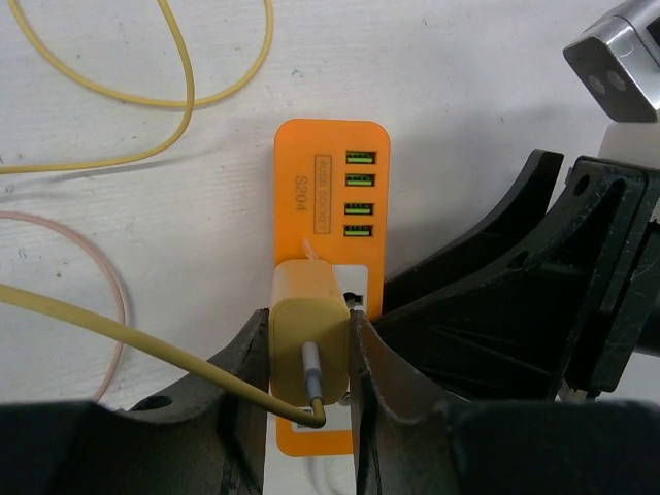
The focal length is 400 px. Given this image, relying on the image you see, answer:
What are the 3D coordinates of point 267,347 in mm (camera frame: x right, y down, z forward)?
(-19, 26, 110)

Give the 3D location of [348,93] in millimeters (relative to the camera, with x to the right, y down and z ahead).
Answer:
(6, -89, 226)

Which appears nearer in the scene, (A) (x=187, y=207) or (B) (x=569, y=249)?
(B) (x=569, y=249)

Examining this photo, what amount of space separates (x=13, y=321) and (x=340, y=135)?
0.175 metres

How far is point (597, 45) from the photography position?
144 millimetres

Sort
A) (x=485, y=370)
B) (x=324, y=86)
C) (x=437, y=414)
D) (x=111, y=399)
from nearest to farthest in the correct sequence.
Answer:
(x=437, y=414), (x=485, y=370), (x=111, y=399), (x=324, y=86)

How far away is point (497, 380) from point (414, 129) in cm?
14.7

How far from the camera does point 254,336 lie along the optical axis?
0.115m

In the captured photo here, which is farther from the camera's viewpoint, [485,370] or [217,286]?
[217,286]

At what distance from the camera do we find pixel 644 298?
0.453 feet

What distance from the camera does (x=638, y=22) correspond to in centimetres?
13.5

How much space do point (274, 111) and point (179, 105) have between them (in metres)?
0.048

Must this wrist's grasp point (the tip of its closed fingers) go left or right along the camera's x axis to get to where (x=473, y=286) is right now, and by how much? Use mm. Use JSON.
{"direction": "right", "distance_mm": 60}

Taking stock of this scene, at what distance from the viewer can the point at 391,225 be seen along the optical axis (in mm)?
234

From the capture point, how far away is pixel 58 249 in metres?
0.191

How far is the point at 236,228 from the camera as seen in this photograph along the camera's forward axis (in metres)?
0.212

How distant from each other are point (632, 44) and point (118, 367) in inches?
10.07

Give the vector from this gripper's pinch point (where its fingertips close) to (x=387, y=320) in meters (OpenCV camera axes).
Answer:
(0.029, 0.005, 0.021)

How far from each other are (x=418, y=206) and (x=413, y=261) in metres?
0.033

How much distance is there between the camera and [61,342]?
192 mm

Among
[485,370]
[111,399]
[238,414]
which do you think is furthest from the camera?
[111,399]

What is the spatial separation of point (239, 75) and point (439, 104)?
117 millimetres

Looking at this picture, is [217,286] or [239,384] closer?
[239,384]

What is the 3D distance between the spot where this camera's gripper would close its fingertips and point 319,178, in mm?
57

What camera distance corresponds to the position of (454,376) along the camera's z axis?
163mm

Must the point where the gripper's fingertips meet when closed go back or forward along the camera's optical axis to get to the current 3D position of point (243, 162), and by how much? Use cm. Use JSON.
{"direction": "forward", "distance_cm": 6.4}

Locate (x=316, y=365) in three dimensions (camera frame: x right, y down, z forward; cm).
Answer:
(-0.6, 3.5, 12.3)
